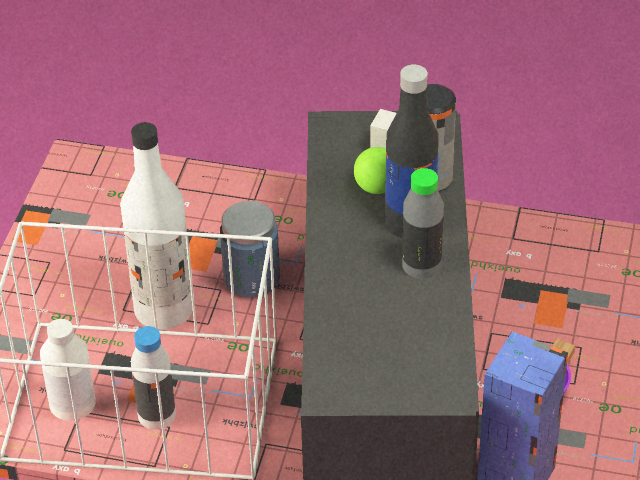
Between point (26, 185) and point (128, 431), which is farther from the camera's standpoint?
point (26, 185)

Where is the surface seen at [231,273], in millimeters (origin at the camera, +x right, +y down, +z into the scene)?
(-107, 40, 2250)

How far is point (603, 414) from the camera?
88.14 inches

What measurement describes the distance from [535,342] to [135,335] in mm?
461

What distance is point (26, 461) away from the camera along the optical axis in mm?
2198

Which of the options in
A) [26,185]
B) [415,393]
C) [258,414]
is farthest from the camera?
[26,185]

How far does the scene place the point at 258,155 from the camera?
3.813 m

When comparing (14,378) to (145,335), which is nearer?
(145,335)

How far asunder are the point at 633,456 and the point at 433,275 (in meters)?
0.320

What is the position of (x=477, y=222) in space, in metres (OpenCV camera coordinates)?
(0.209, -0.023, 2.475)

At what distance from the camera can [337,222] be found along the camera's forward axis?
2.234 metres

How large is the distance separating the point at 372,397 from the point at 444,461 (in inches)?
4.56

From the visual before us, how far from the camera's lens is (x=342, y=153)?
7.613 ft

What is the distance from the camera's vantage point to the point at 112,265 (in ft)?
7.975

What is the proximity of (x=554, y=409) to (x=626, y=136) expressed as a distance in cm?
184.4

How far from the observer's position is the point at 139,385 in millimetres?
2183

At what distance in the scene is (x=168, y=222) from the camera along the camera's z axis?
2.225 metres
